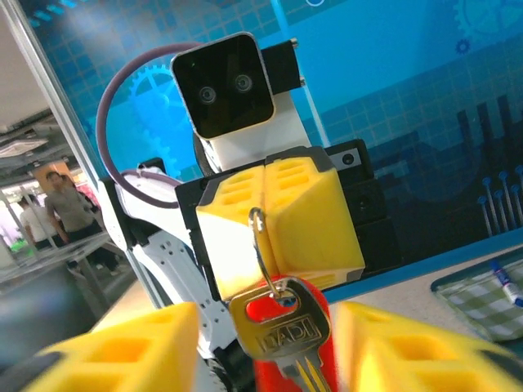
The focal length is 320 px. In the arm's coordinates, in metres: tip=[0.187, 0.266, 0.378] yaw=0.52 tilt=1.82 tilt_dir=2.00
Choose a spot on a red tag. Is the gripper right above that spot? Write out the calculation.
Red tag: at (262, 309)
Where the gripper would land: (267, 318)
Gap right in the picture: about 0.002 m
Gap up in the picture: about -0.011 m, ignoring height (the point only appears above the landing spot because of the viewpoint)
Picture right, in the arm's axes = (cos(yaw), sin(yaw)) = (cos(0.52), sin(0.52)) = (0.868, 0.497)
Picture up, in the arm's axes = (-sin(yaw), cos(yaw)) = (-0.497, 0.868)
Move = gap right * picture right + gap up * picture up = 0.002 * (0.868, 0.497) + (-0.011) * (-0.497, 0.868) = (0.007, -0.009) m
Goal = tip + move = (0.187, 0.266) + (0.007, -0.009) = (0.194, 0.257) m
Distance to move = sqrt(0.007^2 + (-0.009)^2) = 0.011 m
Lined up (within 0.02 m)? 0.011 < 0.02, so yes
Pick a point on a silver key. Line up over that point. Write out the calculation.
Silver key: at (288, 340)
Where the gripper would land: (267, 318)
Gap right in the picture: about 0.005 m
Gap up in the picture: about -0.016 m
Picture right, in the arm's axes = (cos(yaw), sin(yaw)) = (cos(0.52), sin(0.52)) = (0.868, 0.497)
Picture up, in the arm's axes = (-sin(yaw), cos(yaw)) = (-0.497, 0.868)
Move = gap right * picture right + gap up * picture up = 0.005 * (0.868, 0.497) + (-0.016) * (-0.497, 0.868) = (0.012, -0.011) m
Goal = tip + move = (0.187, 0.266) + (0.012, -0.011) = (0.199, 0.255) m
Distance to move = sqrt(0.012^2 + (-0.011)^2) = 0.016 m
Lined up already (within 0.02 m)? 0.016 < 0.02, so yes
